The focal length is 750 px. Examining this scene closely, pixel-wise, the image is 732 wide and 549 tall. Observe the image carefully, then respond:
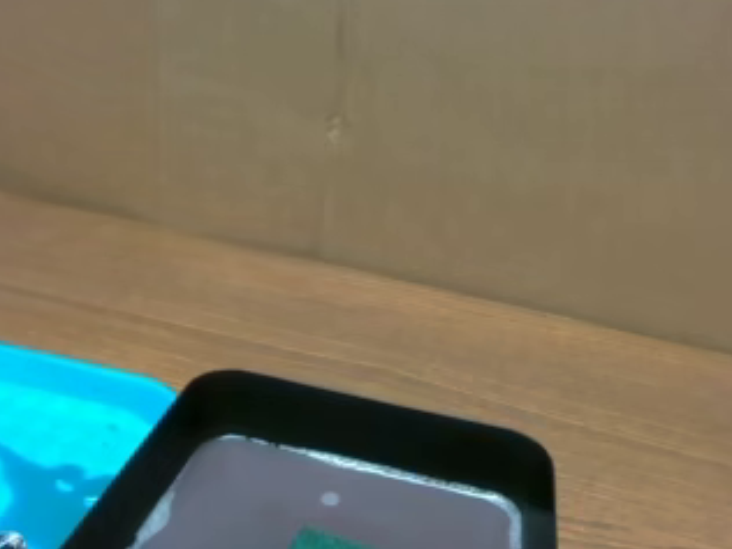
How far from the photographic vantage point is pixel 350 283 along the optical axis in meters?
0.622

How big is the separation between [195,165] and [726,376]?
1.505 ft

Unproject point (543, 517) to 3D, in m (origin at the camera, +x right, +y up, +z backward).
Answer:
(0.086, -0.118, -0.357)

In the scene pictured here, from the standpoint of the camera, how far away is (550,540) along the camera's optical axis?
0.337 meters

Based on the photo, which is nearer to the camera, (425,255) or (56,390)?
(56,390)

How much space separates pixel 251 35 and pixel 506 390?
0.330 m

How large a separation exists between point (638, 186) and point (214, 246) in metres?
0.351

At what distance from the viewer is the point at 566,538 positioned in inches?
14.71

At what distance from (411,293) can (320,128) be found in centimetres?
15.1

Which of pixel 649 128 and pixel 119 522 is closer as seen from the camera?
pixel 119 522

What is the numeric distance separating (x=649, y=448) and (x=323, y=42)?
1.219 feet

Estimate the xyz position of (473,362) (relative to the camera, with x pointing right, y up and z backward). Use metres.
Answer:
(0.077, -0.063, -0.530)

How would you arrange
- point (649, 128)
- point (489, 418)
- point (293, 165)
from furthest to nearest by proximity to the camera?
point (293, 165)
point (649, 128)
point (489, 418)

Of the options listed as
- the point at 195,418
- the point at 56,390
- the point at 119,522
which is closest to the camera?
the point at 119,522

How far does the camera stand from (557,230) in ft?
1.933

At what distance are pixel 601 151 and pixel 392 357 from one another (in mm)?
220

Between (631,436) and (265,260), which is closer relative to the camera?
(631,436)

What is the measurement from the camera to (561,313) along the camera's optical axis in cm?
61.5

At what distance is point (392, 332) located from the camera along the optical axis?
0.554 metres

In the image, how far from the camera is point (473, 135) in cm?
57.6

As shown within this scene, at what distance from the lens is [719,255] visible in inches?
22.27

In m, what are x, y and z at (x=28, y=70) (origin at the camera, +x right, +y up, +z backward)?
(-0.285, 0.173, -0.651)

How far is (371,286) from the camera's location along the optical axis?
2.045 feet
